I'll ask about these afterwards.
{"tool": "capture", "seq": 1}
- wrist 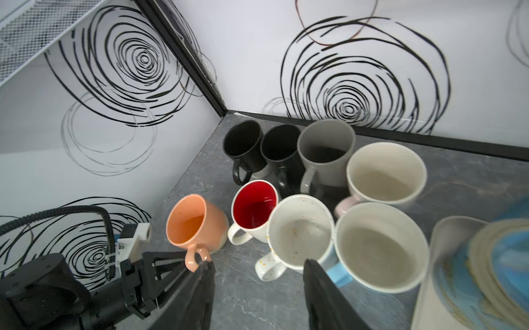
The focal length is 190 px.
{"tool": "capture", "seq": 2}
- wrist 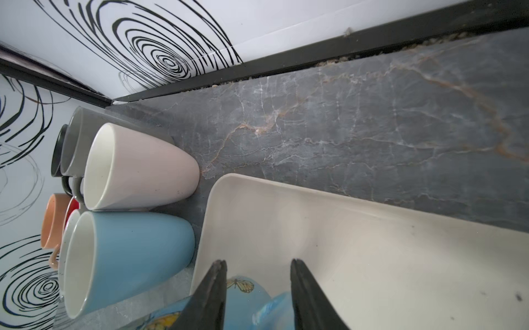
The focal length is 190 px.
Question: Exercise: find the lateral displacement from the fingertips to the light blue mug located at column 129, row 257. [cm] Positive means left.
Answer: 11.3

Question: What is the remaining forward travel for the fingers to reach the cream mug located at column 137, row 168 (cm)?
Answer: 9.3

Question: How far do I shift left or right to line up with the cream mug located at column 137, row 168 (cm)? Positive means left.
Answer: 11.2

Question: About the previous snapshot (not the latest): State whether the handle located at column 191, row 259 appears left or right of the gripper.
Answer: left

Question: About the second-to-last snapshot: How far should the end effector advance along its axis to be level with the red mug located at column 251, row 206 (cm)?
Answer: 22.1

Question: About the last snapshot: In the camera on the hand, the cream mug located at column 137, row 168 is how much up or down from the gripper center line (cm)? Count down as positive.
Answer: -0.6

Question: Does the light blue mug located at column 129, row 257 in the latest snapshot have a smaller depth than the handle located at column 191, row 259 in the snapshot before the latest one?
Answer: Yes.

